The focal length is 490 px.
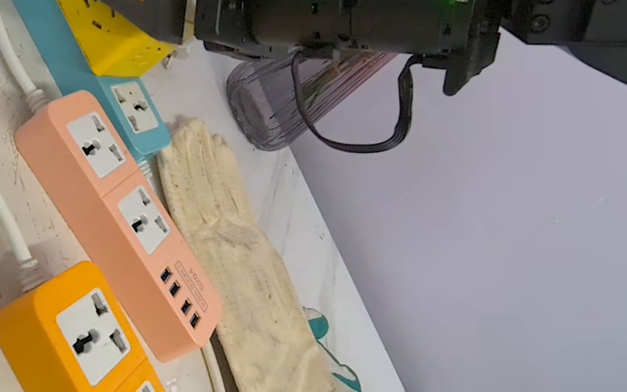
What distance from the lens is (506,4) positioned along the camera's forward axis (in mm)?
246

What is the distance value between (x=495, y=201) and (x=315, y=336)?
32.3 cm

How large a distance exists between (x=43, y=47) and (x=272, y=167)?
0.340 meters

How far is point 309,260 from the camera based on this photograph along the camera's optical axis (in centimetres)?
58.4

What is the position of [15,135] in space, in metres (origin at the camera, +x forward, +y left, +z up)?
(0.246, 0.165, 0.033)

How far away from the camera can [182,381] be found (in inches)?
11.76

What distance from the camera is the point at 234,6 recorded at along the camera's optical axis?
0.826ft

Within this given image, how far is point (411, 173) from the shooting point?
71.4 cm

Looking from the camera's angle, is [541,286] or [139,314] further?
[541,286]

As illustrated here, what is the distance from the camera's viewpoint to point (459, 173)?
0.703m

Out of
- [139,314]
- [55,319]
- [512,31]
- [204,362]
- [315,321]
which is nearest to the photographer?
[55,319]

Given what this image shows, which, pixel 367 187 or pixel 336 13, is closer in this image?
pixel 336 13

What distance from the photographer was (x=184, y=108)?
459 millimetres

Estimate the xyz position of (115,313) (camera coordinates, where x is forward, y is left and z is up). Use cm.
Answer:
(22.9, 9.8, -5.5)

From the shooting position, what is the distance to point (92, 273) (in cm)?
22.5

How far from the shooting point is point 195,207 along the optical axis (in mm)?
375

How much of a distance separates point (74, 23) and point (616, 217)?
630 millimetres

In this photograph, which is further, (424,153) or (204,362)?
(424,153)

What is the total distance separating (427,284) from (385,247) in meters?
0.071

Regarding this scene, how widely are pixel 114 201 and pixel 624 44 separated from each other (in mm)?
234

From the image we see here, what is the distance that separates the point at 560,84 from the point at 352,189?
10.06 inches

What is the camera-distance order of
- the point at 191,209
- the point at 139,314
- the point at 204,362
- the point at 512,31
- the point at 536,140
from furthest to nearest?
the point at 536,140
the point at 191,209
the point at 204,362
the point at 139,314
the point at 512,31

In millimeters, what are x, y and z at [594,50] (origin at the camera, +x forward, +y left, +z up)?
(232, -104, 52)
